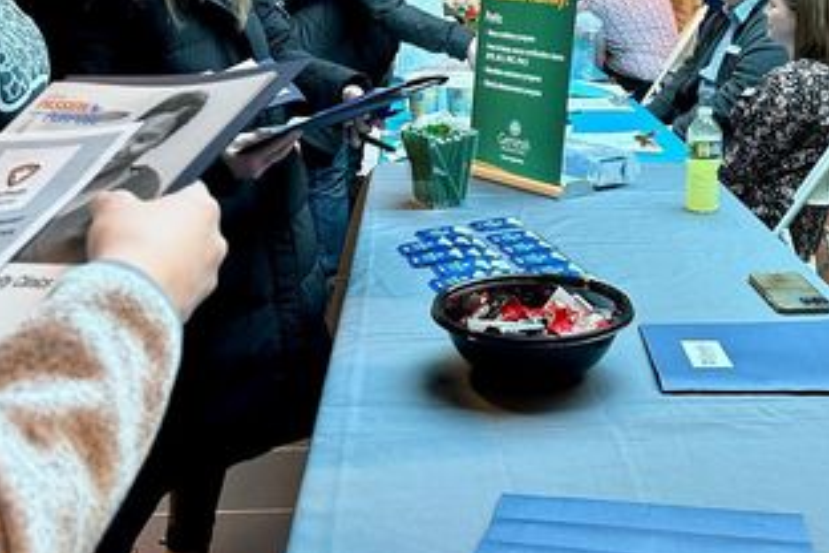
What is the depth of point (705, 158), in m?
2.205
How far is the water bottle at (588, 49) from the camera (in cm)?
418.0
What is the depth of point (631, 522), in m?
1.073
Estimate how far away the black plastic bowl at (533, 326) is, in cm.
134.4
